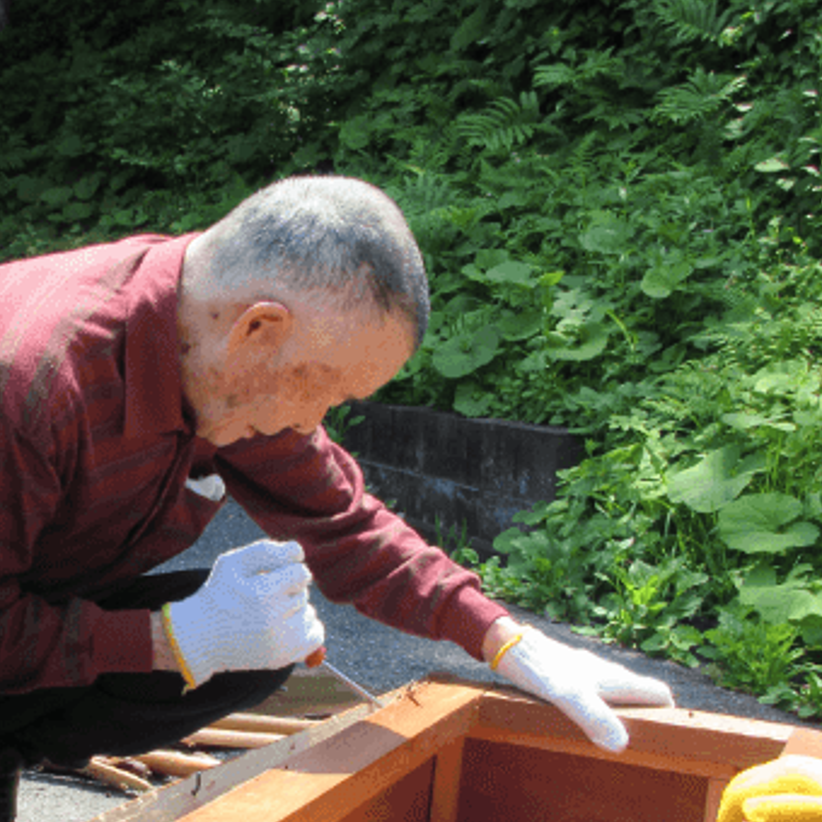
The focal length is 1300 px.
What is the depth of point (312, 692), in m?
2.516
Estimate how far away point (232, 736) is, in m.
2.369
